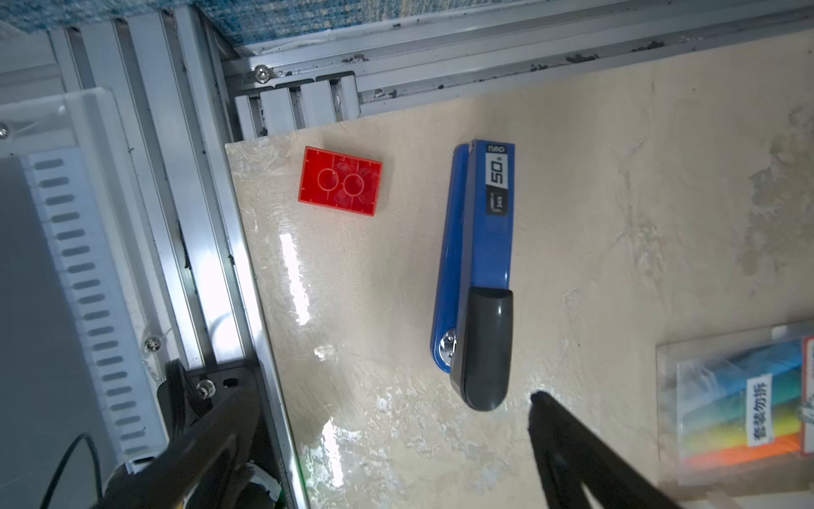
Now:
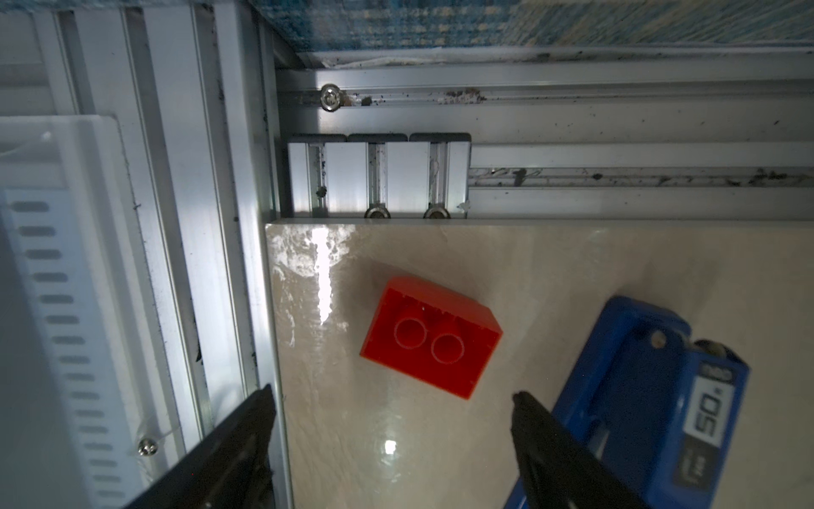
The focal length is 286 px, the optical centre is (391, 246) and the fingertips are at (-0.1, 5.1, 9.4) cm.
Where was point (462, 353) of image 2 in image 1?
[363, 185]
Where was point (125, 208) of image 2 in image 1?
[122, 151]
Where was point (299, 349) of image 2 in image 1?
[262, 234]
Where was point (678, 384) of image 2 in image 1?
[479, 161]
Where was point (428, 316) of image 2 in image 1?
[336, 165]
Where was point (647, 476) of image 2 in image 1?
[475, 216]
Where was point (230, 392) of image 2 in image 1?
[214, 288]
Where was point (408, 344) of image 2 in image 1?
[328, 187]
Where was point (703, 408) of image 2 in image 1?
[493, 169]
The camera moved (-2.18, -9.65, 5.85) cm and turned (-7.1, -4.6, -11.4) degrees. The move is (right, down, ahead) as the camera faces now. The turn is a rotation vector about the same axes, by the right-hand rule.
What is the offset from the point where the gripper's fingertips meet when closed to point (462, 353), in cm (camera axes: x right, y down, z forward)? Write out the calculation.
In image 1: (363, 185)
Lens distortion: small
With the camera's turn undone = (363, 185) rotated by (7.1, 4.6, 11.4) degrees = (402, 145)
Shift in y = 145 - 353 = -208 px
Pixels from centre = 145 - 246 = -101 px
Depth = (focal length · move down - pixels from centre · move ahead) / shift = (286 · (-9.65) - (-101) · 5.85) / (-208) = (-2759.9 - (-590.85)) / (-208) = -2169.05 / (-208) = 10.4 cm
Right of the camera ≈ 2.6 cm
Down from the camera ≈ 3.7 cm
From the fingertips = (right, down, depth) - fingertips = (2.6, 3.7, 10.4) - (-0.1, 5.1, 9.4) = (2.7, -1.4, 1.0) cm
Between the fingers? maybe
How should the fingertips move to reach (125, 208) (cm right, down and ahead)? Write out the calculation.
In image 1: (122, 151)
Lens distortion: small
With the camera's turn undone = (122, 151) rotated by (7.1, 4.6, 11.4) degrees = (175, 68)
Shift in y = 68 - 208 = -140 px
Pixels from centre = 68 - 246 = -178 px
Depth = (focal length · move down - pixels from centre · move ahead) / shift = (286 · (-9.65) - (-178) · 5.85) / (-140) = (-2759.9 - (-1041.3)) / (-140) = -1718.6 / (-140) = 12.3 cm
Right of the camera = (x - centre x) · depth / focal length = (125 - 391) · 12.3 / 286 = -11.4 cm
Down from the camera = (y - centre y) · depth / focal length = (208 - 246) · 12.3 / 286 = -1.6 cm
From the fingertips = (right, down, depth) - fingertips = (-11.4, -1.6, 12.3) - (-0.1, 5.1, 9.4) = (-11.3, -6.7, 2.9) cm
Between the fingers? no
